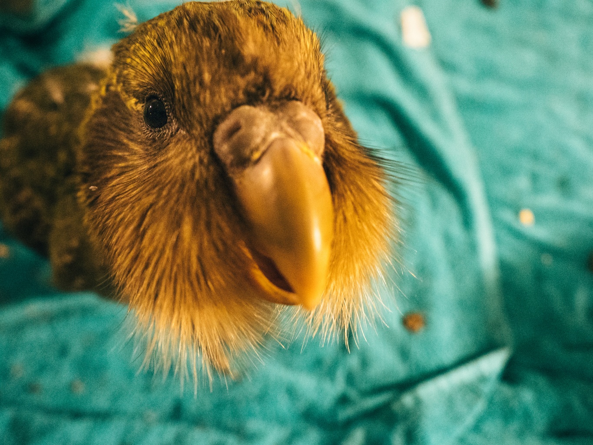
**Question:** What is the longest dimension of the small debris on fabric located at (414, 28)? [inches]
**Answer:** 0.7 in end to end.

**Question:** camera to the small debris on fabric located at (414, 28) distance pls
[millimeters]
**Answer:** It's roughly 186 mm from the lens.

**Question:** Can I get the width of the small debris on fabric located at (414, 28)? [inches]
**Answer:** 0.4 in, roughly.

